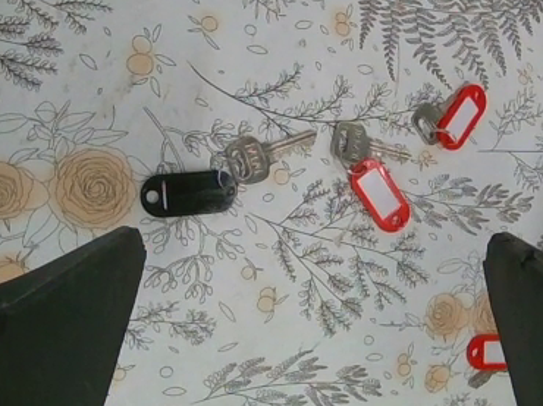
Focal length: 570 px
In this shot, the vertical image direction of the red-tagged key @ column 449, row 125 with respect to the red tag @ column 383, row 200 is up.
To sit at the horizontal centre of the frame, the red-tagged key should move left.
